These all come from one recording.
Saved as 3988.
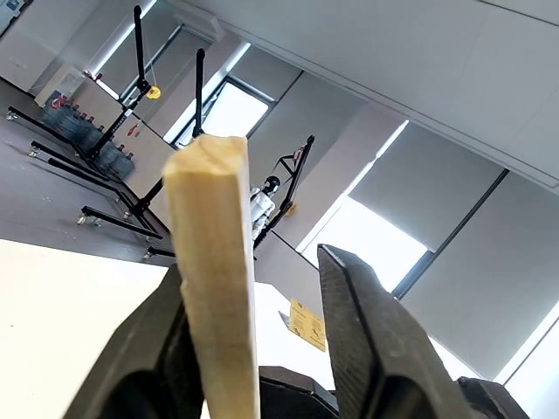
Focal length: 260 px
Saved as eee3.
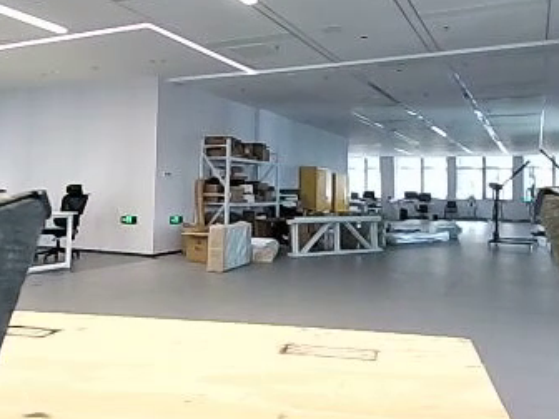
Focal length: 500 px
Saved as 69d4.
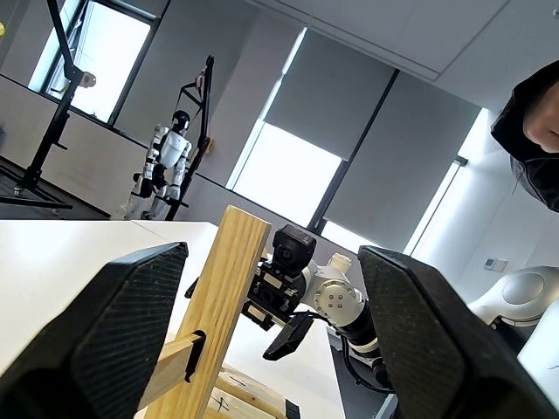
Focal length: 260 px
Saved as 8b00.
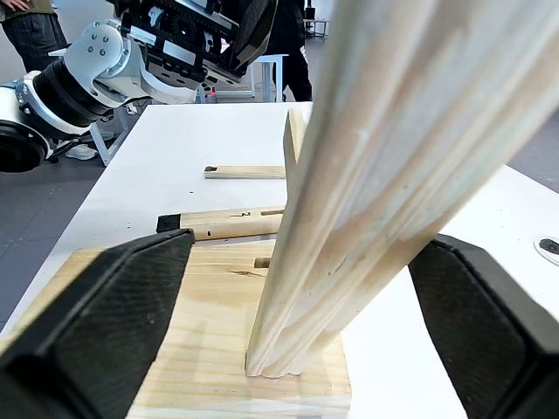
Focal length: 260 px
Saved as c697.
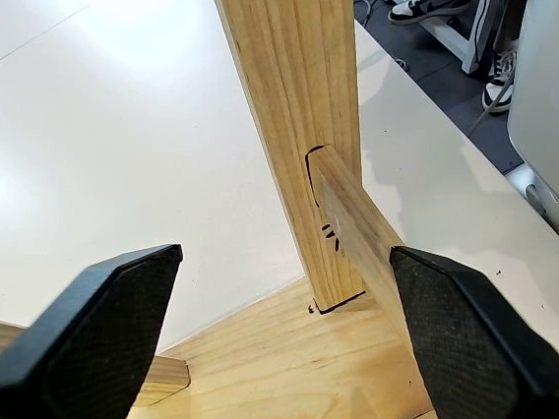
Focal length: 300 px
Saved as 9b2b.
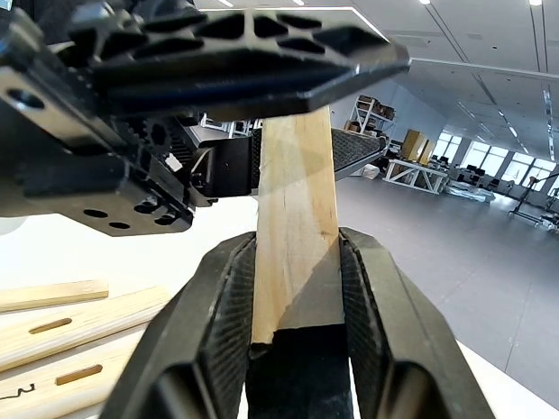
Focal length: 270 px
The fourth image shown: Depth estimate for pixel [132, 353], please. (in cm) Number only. 6.6
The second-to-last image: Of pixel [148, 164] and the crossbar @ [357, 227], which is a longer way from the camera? pixel [148, 164]
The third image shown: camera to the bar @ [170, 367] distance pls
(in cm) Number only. 15.9
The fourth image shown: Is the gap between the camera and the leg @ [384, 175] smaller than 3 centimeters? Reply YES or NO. NO
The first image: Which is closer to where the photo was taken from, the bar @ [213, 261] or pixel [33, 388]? bar @ [213, 261]
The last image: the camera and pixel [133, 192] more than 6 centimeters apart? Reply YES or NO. YES
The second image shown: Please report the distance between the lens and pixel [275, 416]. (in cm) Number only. 50.2
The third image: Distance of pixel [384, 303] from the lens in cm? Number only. 8.0
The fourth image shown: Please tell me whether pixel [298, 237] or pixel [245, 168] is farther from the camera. pixel [245, 168]
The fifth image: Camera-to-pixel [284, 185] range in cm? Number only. 12.5
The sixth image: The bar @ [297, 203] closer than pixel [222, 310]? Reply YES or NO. NO
